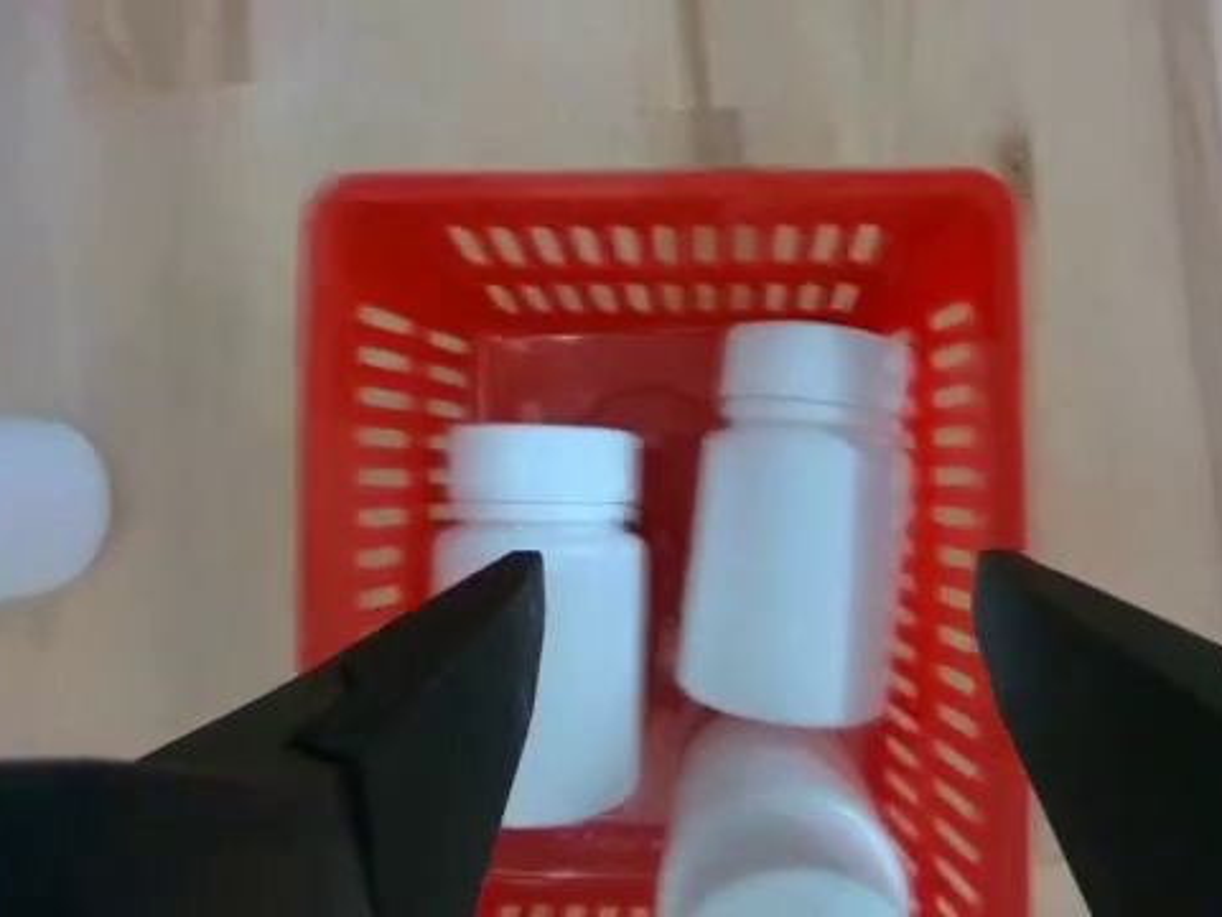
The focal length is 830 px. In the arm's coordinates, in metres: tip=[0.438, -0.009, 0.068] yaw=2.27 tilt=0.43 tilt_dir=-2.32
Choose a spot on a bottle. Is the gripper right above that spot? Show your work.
Bottle: at (798, 526)
Where the gripper would land: (772, 570)
Gap right in the picture ~ 0.004 m
Gap up in the picture ~ 0.008 m
Picture right, in the arm's axes = (cos(yaw), sin(yaw)) = (cos(2.27), sin(2.27)) = (-0.644, 0.765)
Picture up, in the arm's axes = (-sin(yaw), cos(yaw)) = (-0.765, -0.644)
Move = gap right * picture right + gap up * picture up = 0.004 * (-0.644, 0.765) + 0.008 * (-0.765, -0.644) = (-0.009, -0.002) m
Target = tip + move = (0.438, -0.009) + (-0.009, -0.002) = (0.429, -0.011) m
Length of the move = sqrt((-0.009)**2 + (-0.002)**2) = 0.009 m
Lined up (within 0.02 m)? 0.009 < 0.02, so yes
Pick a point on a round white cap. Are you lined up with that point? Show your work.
Round white cap: at (520, 462)
Where the gripper would land: (772, 570)
Gap right in the picture ~ -0.045 m
Gap up in the picture ~ 0.020 m
Picture right, in the arm's axes = (cos(yaw), sin(yaw)) = (cos(2.27), sin(2.27)) = (-0.644, 0.765)
Picture up, in the arm's axes = (-sin(yaw), cos(yaw)) = (-0.765, -0.644)
Move = gap right * picture right + gap up * picture up = -0.045 * (-0.644, 0.765) + 0.020 * (-0.765, -0.644) = (0.014, -0.047) m
Target = tip + move = (0.438, -0.009) + (0.014, -0.047) = (0.452, -0.056) m
Length of the move = sqrt(0.014**2 + (-0.047)**2) = 0.049 m
Lined up (within 0.02 m)? 0.049 >= 0.02, so no
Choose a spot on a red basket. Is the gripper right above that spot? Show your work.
Red basket: at (528, 296)
Where the gripper would land: (772, 570)
Gap right in the picture ~ -0.049 m
Gap up in the picture ~ 0.054 m
Picture right, in the arm's axes = (cos(yaw), sin(yaw)) = (cos(2.27), sin(2.27)) = (-0.644, 0.765)
Picture up, in the arm's axes = (-sin(yaw), cos(yaw)) = (-0.765, -0.644)
Move = gap right * picture right + gap up * picture up = -0.049 * (-0.644, 0.765) + 0.054 * (-0.765, -0.644) = (-0.010, -0.072) m
Target = tip + move = (0.438, -0.009) + (-0.010, -0.072) = (0.428, -0.081) m
Length of the move = sqrt((-0.010)**2 + (-0.072)**2) = 0.073 m
Lined up (within 0.02 m)? 0.073 >= 0.02, so no
